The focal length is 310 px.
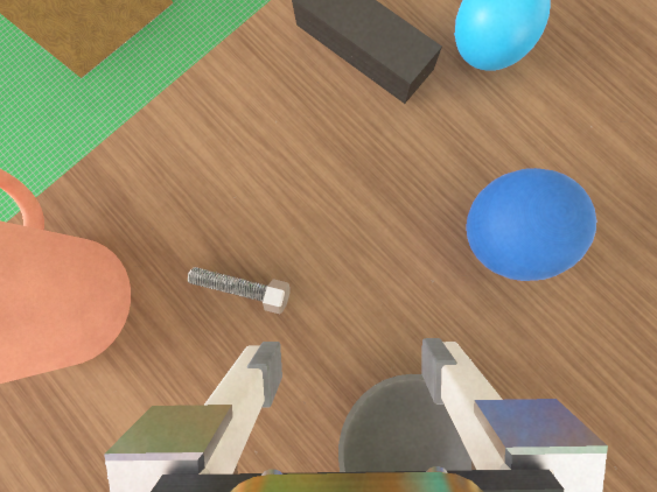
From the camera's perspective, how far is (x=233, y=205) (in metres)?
0.23

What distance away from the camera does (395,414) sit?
0.20m

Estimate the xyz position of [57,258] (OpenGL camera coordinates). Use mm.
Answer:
(-150, -7, -183)

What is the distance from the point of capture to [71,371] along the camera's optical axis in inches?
8.82

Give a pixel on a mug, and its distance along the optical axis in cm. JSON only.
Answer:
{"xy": [11, 290], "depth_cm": 15.2}

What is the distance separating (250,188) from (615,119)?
27.4 centimetres

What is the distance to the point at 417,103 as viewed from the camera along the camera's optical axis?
0.772 feet

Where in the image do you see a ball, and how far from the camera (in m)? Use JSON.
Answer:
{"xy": [531, 224], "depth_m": 0.153}

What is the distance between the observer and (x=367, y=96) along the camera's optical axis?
0.24m

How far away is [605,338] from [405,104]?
21.6 centimetres

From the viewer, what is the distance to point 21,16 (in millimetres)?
1104

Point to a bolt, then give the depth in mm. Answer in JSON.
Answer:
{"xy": [240, 287], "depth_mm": 209}

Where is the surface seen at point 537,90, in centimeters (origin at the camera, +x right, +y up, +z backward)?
(15.8, 11.7, -23.0)

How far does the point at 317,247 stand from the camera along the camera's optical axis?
0.22 meters

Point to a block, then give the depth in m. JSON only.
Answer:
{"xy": [364, 33], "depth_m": 0.222}

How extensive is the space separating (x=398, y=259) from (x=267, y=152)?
125mm

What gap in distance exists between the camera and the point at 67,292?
180 millimetres

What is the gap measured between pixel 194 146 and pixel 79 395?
192mm

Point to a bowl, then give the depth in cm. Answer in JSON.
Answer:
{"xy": [400, 430], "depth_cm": 19.7}
